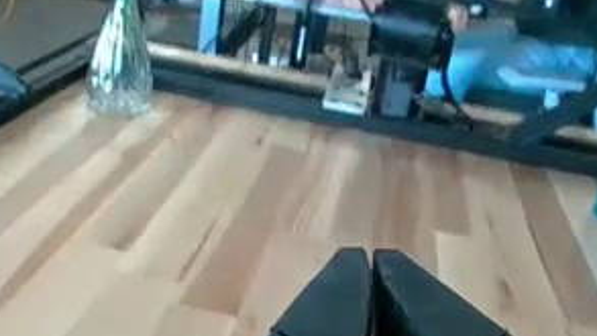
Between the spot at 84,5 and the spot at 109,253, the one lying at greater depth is the spot at 84,5.
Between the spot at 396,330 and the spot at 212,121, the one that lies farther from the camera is the spot at 212,121.
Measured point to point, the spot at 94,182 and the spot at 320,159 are 22.3 centimeters apart.
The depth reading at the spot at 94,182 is 55.5 centimeters.
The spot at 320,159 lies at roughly 66.6 centimeters from the camera.
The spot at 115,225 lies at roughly 50.0 centimeters from the camera.
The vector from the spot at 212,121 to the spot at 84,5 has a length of 436.0 centimeters.
